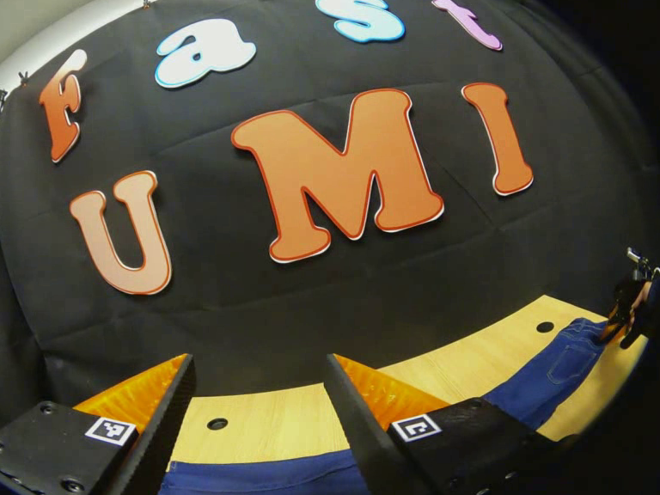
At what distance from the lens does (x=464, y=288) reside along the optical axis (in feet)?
1.999

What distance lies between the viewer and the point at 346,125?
494 mm

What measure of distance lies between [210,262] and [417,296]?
0.462m

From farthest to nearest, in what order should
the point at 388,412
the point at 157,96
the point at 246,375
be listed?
the point at 246,375
the point at 157,96
the point at 388,412

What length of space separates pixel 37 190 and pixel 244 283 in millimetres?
635

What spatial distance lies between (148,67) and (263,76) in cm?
28.0

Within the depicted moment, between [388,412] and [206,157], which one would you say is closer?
[388,412]

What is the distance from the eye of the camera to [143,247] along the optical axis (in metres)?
0.471

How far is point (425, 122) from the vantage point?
0.500 m

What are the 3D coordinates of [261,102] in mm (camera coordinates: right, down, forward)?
(-114, -320, 454)

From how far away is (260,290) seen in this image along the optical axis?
53.6cm

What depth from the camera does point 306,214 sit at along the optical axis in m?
0.509

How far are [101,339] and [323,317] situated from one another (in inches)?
22.77

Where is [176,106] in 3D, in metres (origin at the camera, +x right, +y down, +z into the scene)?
(-0.288, -0.332, 0.424)

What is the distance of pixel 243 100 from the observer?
0.447m

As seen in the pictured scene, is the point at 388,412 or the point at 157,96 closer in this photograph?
the point at 388,412

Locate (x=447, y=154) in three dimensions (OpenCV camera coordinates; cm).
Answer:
(26.0, -21.4, 51.7)

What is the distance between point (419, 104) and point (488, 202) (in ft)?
0.904

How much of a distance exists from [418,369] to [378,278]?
0.313 m

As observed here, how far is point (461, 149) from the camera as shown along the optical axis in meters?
0.513

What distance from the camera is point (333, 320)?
0.581 meters

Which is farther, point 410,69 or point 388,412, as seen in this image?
point 410,69

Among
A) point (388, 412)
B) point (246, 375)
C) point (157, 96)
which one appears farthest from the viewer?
point (246, 375)
